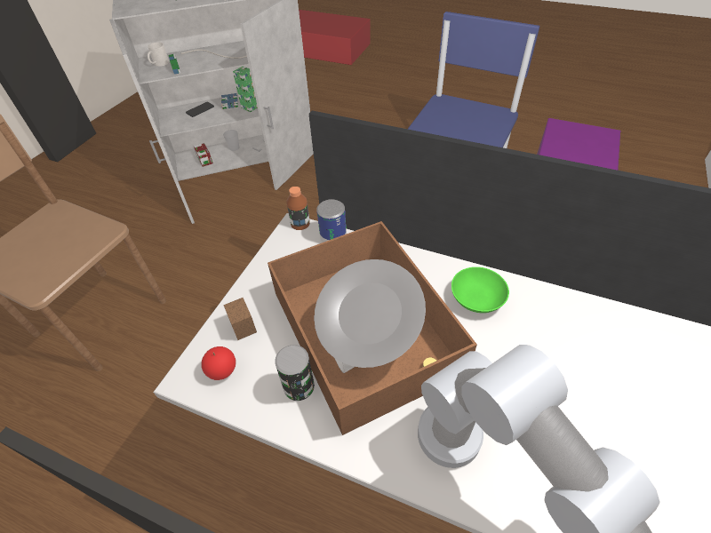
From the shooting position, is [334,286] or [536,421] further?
[334,286]

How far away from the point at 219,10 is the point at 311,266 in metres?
1.92

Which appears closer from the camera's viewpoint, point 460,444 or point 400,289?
point 460,444

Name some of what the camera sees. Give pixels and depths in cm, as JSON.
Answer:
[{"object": "can", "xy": [295, 372], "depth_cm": 87.7}, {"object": "box", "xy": [240, 318], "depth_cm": 102.9}, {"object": "bottle", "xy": [298, 210], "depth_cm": 125.0}]

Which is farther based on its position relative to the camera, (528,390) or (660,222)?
(660,222)

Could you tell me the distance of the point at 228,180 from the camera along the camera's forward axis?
2.68m

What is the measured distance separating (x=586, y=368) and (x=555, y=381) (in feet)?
1.54

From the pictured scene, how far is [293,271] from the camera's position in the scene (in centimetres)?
112.0

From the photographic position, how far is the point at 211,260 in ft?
7.43

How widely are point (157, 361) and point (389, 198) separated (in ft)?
3.92

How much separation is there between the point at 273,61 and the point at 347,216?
1.07 metres

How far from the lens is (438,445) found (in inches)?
33.94

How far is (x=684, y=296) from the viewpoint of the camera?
1.28 m

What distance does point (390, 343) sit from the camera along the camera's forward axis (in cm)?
92.6

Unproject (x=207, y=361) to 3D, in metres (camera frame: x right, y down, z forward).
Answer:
(-0.311, 0.201, 0.964)

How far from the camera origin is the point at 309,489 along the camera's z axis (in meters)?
1.56

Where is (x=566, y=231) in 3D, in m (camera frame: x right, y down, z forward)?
(0.590, -0.098, 1.284)

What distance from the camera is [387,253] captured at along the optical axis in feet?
3.84
